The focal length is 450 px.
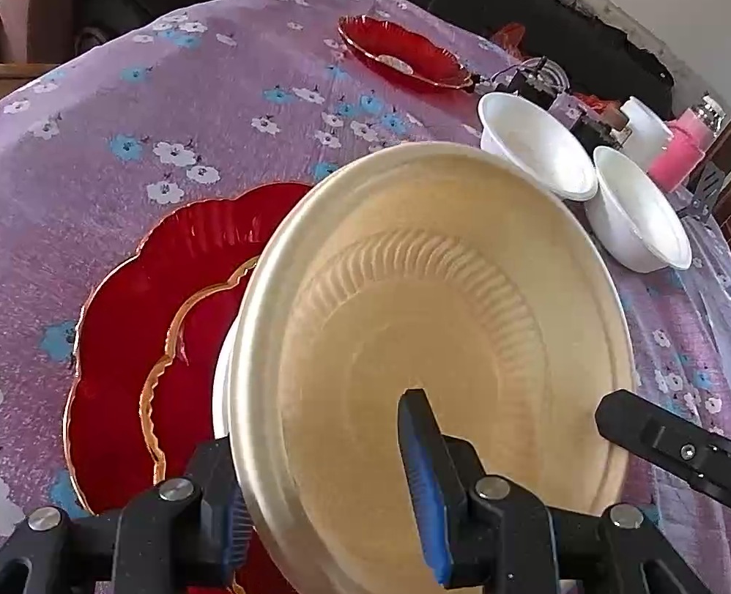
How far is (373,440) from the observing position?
0.139 m

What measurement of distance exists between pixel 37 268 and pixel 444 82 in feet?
1.459

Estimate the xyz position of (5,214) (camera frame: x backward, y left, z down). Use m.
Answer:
(-0.166, 0.176, -0.040)

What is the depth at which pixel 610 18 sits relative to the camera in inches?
52.49

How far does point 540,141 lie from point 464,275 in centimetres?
31.5

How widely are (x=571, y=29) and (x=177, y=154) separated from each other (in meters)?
1.581

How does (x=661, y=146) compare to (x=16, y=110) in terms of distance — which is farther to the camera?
(x=661, y=146)

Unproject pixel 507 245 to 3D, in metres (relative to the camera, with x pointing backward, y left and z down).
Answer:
(-0.161, -0.053, -0.019)

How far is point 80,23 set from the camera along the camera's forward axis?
971mm

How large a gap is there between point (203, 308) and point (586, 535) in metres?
0.146

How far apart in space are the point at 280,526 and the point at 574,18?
175.3 centimetres

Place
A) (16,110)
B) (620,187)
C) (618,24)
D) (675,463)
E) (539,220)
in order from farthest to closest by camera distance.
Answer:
(618,24) → (620,187) → (16,110) → (539,220) → (675,463)

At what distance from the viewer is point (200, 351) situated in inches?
6.19

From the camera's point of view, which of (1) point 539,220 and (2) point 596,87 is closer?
(1) point 539,220

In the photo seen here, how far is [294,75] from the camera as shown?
1.156 feet

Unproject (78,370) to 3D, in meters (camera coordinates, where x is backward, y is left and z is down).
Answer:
(-0.115, 0.087, 0.023)

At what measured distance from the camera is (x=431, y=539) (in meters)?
0.076

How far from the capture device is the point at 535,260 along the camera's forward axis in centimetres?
16.2

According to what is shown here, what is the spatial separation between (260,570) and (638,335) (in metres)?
0.344

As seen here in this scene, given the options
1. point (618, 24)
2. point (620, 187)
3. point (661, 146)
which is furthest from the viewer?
point (618, 24)

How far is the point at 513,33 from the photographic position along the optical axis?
1.095 meters

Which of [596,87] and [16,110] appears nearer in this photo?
[16,110]

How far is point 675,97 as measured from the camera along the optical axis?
4.747 feet
